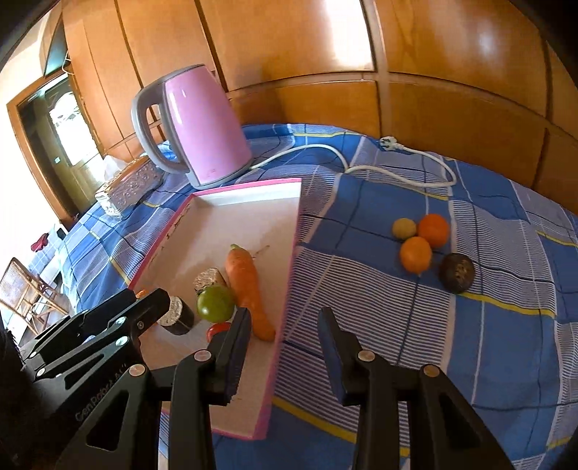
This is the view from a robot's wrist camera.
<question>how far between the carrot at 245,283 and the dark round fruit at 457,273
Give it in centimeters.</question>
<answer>Approximately 19.6 cm.</answer>
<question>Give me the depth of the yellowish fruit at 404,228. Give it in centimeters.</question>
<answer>Approximately 22.1 cm.</answer>
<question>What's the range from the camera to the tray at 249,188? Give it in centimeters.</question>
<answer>Approximately 31.6 cm.</answer>
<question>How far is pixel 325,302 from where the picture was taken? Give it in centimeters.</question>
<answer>Approximately 19.1 cm.</answer>
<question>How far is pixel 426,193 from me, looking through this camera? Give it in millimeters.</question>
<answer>Approximately 271 mm.</answer>
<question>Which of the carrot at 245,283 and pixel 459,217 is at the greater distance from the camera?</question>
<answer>Pixel 459,217.</answer>
